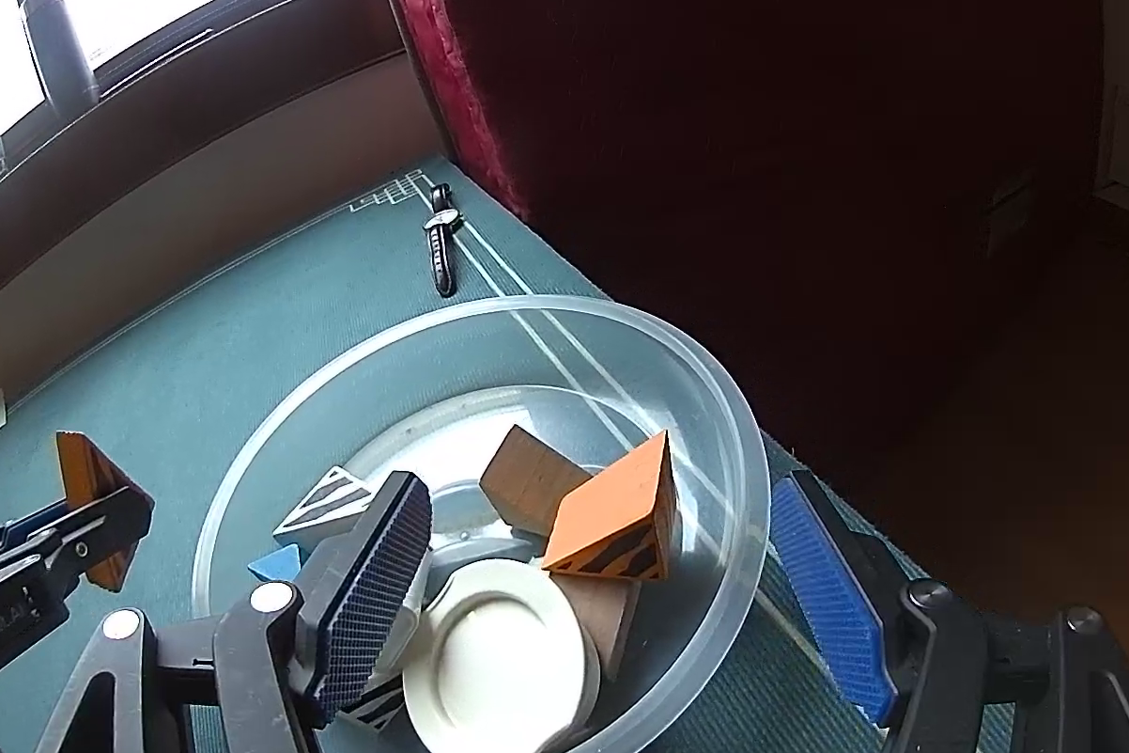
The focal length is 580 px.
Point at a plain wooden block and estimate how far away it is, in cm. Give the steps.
Location: (525, 479)
Edge pixels: (505, 520), (552, 449)
Apparent span = sqrt((552 - 505)**2 + (520 - 449)**2) = 85 px
Real span ~ 3.2 cm
Distance = focal length * real span / apparent span = 580 * 3.2 / 85 = 21.8 cm
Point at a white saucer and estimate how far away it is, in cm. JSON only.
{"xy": [499, 663], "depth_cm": 14.1}
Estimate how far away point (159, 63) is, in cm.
45.8
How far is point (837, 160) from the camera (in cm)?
58.2
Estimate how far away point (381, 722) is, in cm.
15.0
